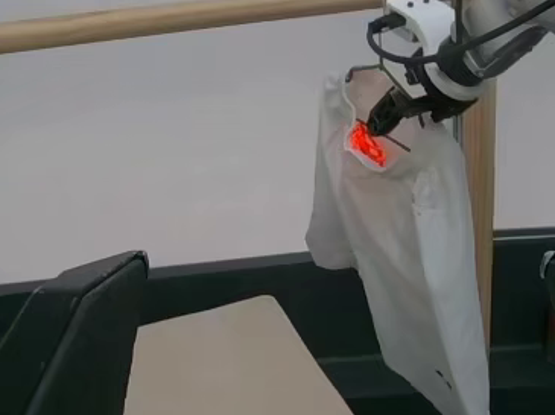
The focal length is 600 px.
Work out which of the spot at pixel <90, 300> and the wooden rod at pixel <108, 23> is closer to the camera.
the spot at pixel <90, 300>
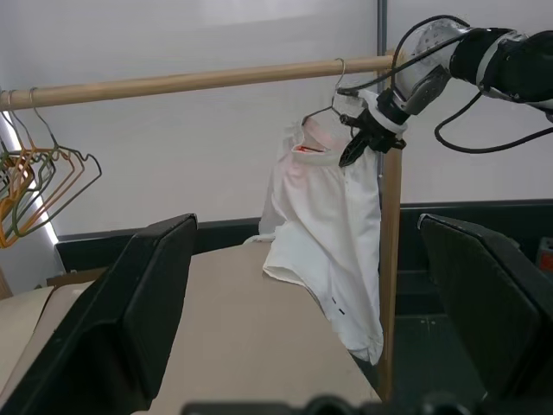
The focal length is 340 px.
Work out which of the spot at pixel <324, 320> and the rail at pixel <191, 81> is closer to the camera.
the spot at pixel <324, 320>
